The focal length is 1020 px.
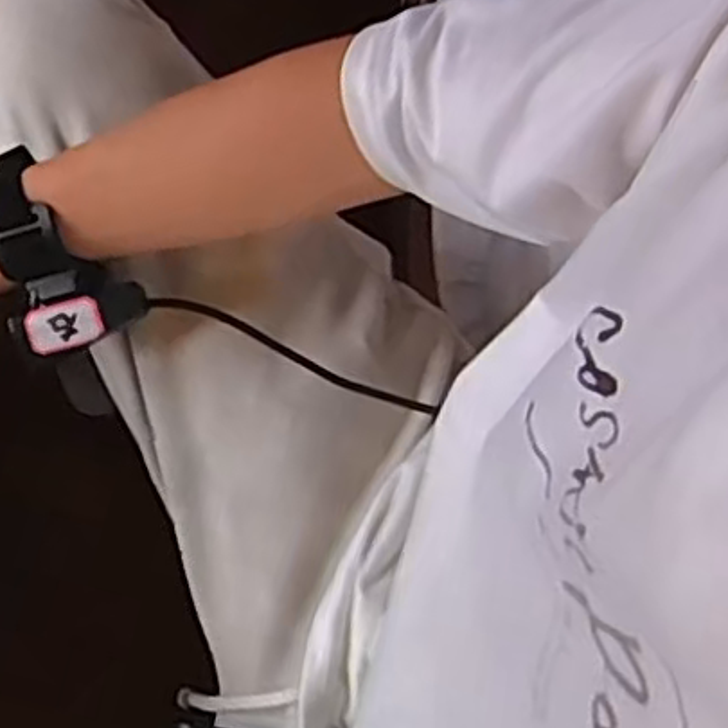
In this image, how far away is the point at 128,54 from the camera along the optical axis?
54.9 centimetres

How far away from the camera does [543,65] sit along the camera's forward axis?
15.09 inches

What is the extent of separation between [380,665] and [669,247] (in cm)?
26.9

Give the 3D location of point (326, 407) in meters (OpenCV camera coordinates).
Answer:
(-0.023, 0.022, 0.588)

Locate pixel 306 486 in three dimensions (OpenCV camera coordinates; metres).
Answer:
(-0.034, 0.065, 0.583)

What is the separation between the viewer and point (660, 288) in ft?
1.095

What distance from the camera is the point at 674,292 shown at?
0.325m

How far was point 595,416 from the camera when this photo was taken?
0.368 m

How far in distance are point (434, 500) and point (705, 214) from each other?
0.251m

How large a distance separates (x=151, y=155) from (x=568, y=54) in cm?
20.3

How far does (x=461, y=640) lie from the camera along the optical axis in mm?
445

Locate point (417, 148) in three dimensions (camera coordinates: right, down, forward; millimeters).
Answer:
(23, -96, 452)

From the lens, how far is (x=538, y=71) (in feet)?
1.264

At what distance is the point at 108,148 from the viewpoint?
0.478 metres

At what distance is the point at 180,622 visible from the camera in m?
0.616

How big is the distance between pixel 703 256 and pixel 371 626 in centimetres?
32.0

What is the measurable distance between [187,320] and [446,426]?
0.495ft

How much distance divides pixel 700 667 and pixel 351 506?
1.088 ft
